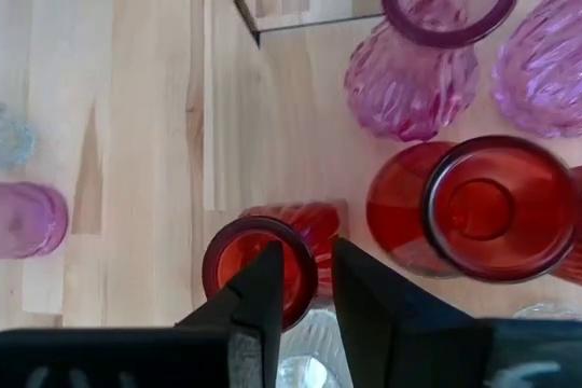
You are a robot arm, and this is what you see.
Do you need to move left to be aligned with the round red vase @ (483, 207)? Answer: No.
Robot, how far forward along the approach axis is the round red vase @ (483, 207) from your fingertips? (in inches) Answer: 0.3 inches or so.
